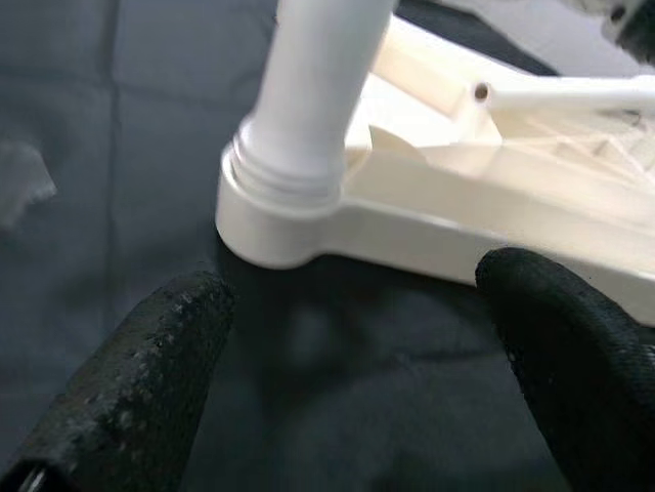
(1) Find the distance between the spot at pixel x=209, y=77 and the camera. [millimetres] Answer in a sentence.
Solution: The z-distance from the camera to the spot at pixel x=209, y=77 is 278 millimetres.
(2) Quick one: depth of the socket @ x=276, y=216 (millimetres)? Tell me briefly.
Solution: The depth of the socket @ x=276, y=216 is 163 millimetres.
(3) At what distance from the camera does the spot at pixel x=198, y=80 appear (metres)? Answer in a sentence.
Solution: The spot at pixel x=198, y=80 appears at a camera distance of 0.270 metres.
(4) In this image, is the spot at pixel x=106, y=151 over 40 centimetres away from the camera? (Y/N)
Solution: N
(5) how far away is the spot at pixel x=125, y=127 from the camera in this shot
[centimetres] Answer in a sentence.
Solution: From the lens, the spot at pixel x=125, y=127 is about 21.3 centimetres away.
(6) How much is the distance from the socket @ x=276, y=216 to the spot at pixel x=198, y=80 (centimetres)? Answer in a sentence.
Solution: The vector from the socket @ x=276, y=216 to the spot at pixel x=198, y=80 has a length of 15.9 centimetres.
